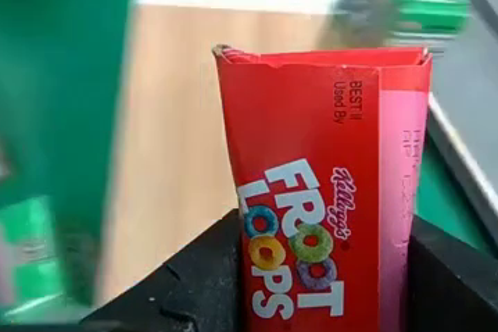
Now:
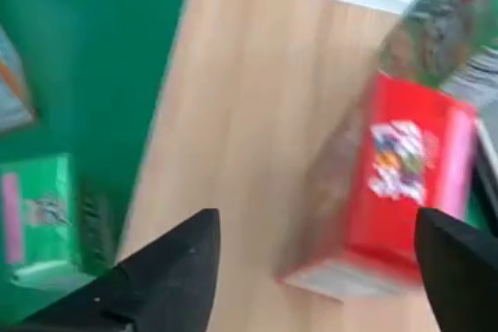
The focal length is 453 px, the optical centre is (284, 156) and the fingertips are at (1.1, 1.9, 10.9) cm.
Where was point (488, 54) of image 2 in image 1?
[397, 37]
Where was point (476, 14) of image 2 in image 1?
[380, 4]
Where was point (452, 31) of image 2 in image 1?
[366, 22]
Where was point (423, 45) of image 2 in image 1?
[347, 38]
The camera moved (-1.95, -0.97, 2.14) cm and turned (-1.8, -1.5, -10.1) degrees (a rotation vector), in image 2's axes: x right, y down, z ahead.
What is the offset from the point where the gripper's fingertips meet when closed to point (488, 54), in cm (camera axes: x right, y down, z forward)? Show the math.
In image 1: (397, 37)
Lens distortion: small
Corrected for the turn = (397, 37) rotated by (1.8, 1.5, 10.1) degrees = (431, 44)
Shift in x = 431 - 488 = -57 px
Pixels from centre = 431 - 284 = 147 px
Depth = (focal length * move right - pixels from centre * move ahead) / shift = (453 * (-1.95) - 147 * 2.14) / (-57) = (-883.35 - 314.58) / (-57) = -1197.93 / (-57) = 21.0 cm
Right of the camera = (x - centre x) * depth / focal length = (488 - 284) * 21.0 / 453 = 9.5 cm
Down from the camera = (y - centre y) * depth / focal length = (54 - 156) * 21.0 / 453 = -4.7 cm
Offset = (right, down, depth) - fingertips = (9.5, -4.7, 21.0) - (1.1, 1.9, 10.9) = (8.4, -6.6, 10.1) cm
Between the fingers? no
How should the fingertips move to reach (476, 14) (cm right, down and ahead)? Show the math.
In image 1: (380, 4)
Lens distortion: small
Corrected for the turn = (380, 4) rotated by (1.8, 1.5, 10.1) degrees = (420, 8)
Shift in x = 420 - 476 = -56 px
Pixels from centre = 420 - 284 = 136 px
Depth = (focal length * move right - pixels from centre * move ahead) / shift = (453 * (-1.95) - 136 * 2.14) / (-56) = (-883.35 - 291.04) / (-56) = -1174.39 / (-56) = 21.0 cm
Right of the camera = (x - centre x) * depth / focal length = (476 - 284) * 21.0 / 453 = 8.9 cm
Down from the camera = (y - centre y) * depth / focal length = (14 - 156) * 21.0 / 453 = -6.6 cm
Offset = (right, down, depth) - fingertips = (8.9, -6.6, 21.0) - (1.1, 1.9, 10.9) = (7.8, -8.5, 10.1) cm
Between the fingers? no
